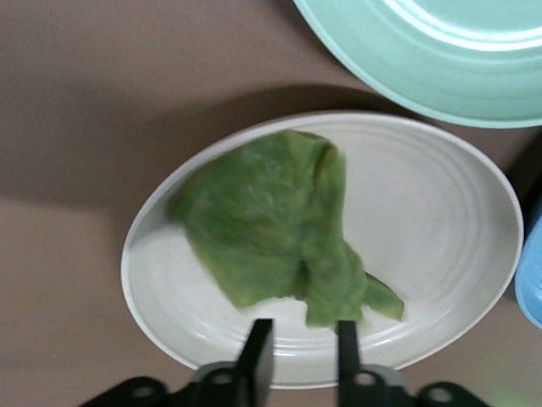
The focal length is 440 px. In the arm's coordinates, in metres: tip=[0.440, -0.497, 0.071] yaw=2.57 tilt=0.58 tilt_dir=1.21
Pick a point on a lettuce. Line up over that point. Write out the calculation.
Lettuce: pixel (281, 222)
Where the gripper would land: (293, 255)
Offset right in the image ≈ -0.004 m
Offset up in the image ≈ 0.020 m
Image right, in the arm's axes = (cos(yaw), sin(yaw)) = (cos(2.57), sin(2.57)) = (-0.841, 0.541)
Image up, in the arm's axes = (-sin(yaw), cos(yaw)) = (-0.541, -0.841)
Move = offset right × image right + offset up × image up = -0.004 × (-0.841, 0.541) + 0.020 × (-0.541, -0.841) = (-0.007, -0.019) m
Target = tip + move = (0.440, -0.497) + (-0.007, -0.019) = (0.433, -0.516) m
Length of the move = √((-0.007)² + (-0.019)²) = 0.02025 m
Lined up before moving (within 0.02 m)? 0.02025 ≥ 0.02, so no
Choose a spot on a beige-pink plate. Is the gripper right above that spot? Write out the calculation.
Beige-pink plate: pixel (442, 210)
Where the gripper would land: (293, 255)
Offset right in the image ≈ 0.077 m
Offset up in the image ≈ 0.006 m
Image right, in the arm's axes = (cos(yaw), sin(yaw)) = (cos(2.57), sin(2.57)) = (-0.841, 0.541)
Image up, in the arm's axes = (-sin(yaw), cos(yaw)) = (-0.541, -0.841)
Move = offset right × image right + offset up × image up = 0.077 × (-0.841, 0.541) + 0.006 × (-0.541, -0.841) = (-0.068, 0.037) m
Target = tip + move = (0.440, -0.497) + (-0.068, 0.037) = (0.372, -0.460) m
Length of the move = √((-0.068)² + 0.037²) = 0.077 m
Lined up (within 0.02 m)? 0.077 ≥ 0.02, so no
